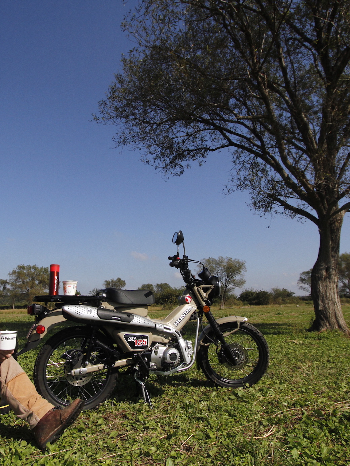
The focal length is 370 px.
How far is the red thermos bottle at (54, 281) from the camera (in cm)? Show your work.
Opposite edges: (54, 264), (53, 295)
Real size ≈ 34.5 cm
Size in the image = √((54 - 53)² + (295 - 264)²) = 31 px
Depth = focal length × real size / size in the image = 370 × 34.5 / 31 = 411.8 cm
